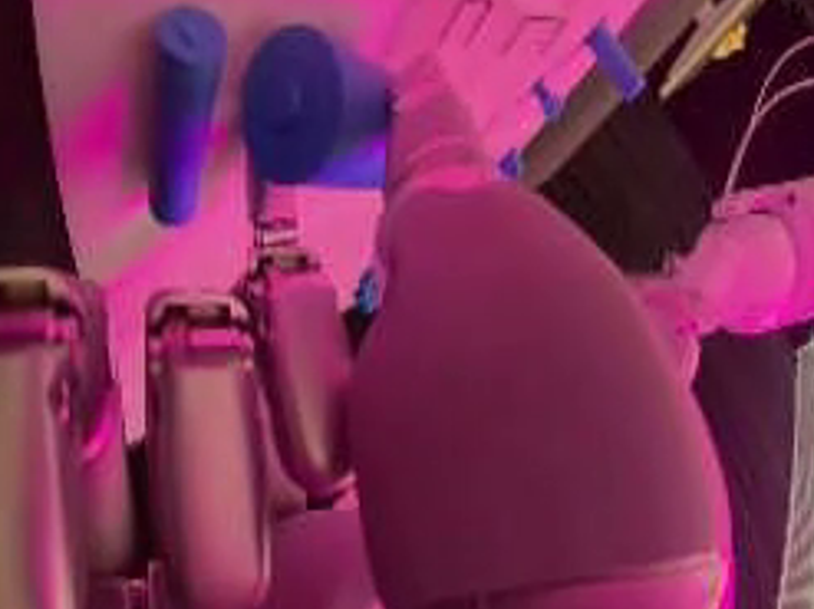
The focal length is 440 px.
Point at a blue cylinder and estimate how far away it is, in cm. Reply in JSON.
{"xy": [189, 47], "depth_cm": 8.0}
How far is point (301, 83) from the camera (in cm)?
10.3
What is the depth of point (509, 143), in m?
0.332
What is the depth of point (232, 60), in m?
0.107
